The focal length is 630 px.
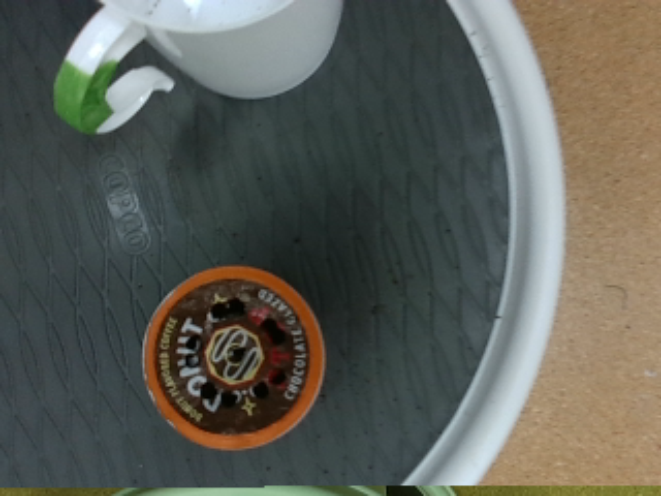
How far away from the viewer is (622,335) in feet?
1.30

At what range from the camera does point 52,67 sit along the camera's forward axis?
0.22 metres

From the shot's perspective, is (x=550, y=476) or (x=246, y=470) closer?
(x=246, y=470)

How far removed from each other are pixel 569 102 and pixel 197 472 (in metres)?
0.32

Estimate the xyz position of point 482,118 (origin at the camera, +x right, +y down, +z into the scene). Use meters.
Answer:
(0.050, -0.045, 0.223)

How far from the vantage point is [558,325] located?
396mm

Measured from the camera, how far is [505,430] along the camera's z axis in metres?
0.21

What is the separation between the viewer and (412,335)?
218 millimetres

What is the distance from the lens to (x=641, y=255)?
15.75 inches

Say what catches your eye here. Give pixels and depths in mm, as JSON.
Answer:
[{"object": "pod", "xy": [236, 358], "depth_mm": 178}]

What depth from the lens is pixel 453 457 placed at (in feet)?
0.69

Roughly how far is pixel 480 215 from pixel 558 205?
2.6 centimetres

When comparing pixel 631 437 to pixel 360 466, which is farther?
pixel 631 437

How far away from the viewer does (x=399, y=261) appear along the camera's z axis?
0.22 meters

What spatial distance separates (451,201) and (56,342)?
0.474 feet

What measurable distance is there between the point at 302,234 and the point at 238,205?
0.081 ft

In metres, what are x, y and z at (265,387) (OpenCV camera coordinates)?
(-0.021, 0.039, 0.177)
